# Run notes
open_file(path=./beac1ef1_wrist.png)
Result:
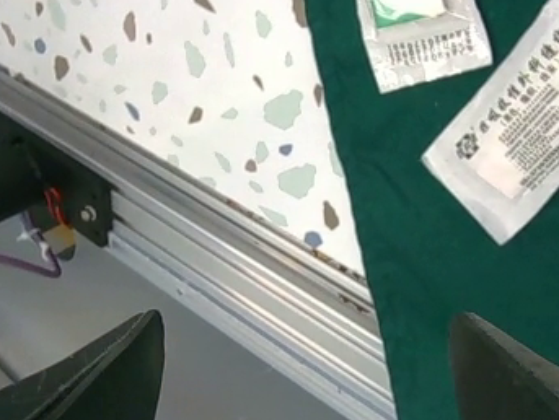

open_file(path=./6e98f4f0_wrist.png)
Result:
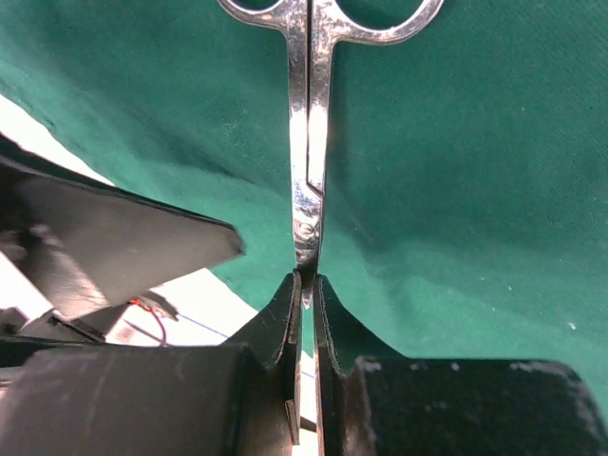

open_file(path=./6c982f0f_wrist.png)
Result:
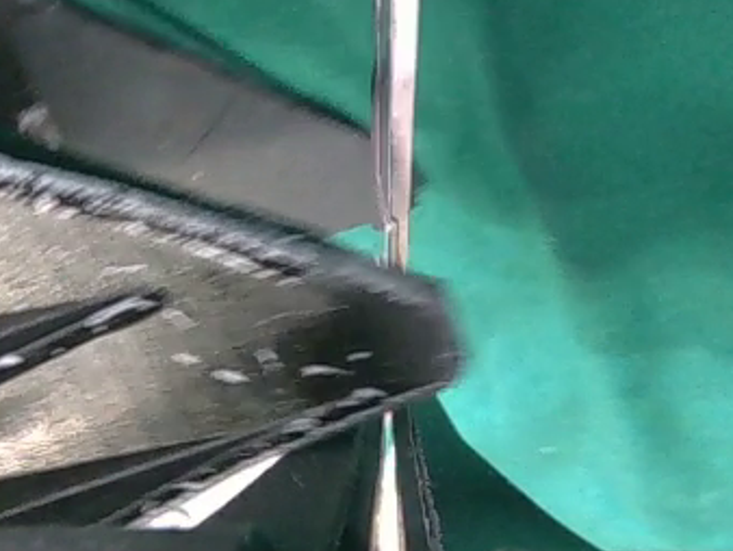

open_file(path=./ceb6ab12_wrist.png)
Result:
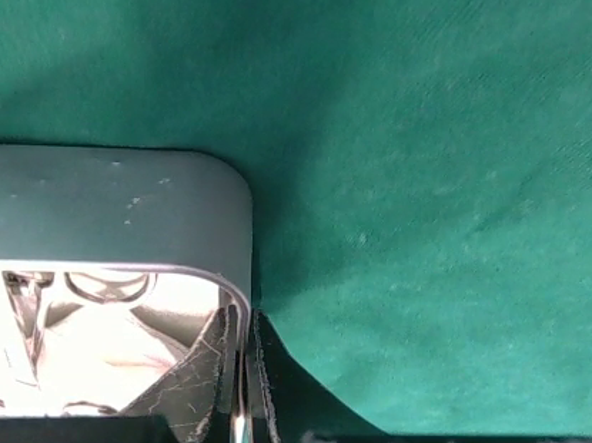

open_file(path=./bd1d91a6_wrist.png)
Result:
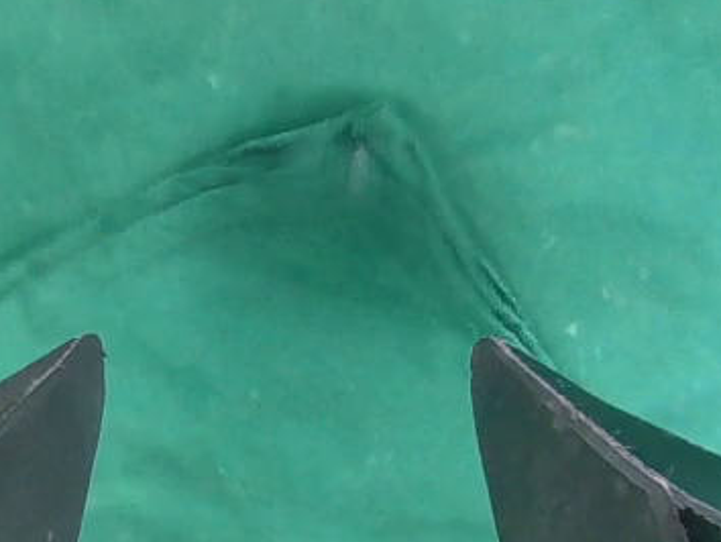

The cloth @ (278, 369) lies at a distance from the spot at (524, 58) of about 95mm.
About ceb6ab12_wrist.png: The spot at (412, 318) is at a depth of 156mm.
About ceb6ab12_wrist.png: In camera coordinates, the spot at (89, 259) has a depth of 92mm.
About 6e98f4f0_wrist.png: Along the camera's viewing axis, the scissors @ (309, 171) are 105mm out.
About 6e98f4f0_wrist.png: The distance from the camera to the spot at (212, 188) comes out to 169mm.
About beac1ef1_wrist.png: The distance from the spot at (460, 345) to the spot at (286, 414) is 401mm.
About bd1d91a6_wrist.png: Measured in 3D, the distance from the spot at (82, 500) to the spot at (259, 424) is 80mm.
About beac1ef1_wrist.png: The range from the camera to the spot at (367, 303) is 404mm.
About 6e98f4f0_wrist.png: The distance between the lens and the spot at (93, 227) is 123mm.
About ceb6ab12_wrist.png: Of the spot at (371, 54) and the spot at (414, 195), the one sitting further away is the spot at (414, 195).
